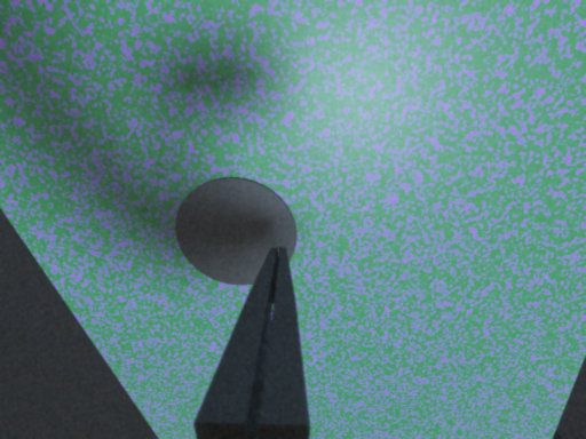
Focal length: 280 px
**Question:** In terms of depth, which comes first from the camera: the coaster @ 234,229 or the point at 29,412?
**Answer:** Looking at the coaster @ 234,229 and the point at 29,412, the camera sits closer to the coaster @ 234,229.

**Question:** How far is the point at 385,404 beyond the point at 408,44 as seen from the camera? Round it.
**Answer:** Compared with the point at 408,44, the point at 385,404 is farther from the lens by 15 cm.

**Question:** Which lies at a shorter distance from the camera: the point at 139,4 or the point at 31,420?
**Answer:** The point at 139,4 and the point at 31,420 differ in depth, and the closer of them is the point at 139,4.

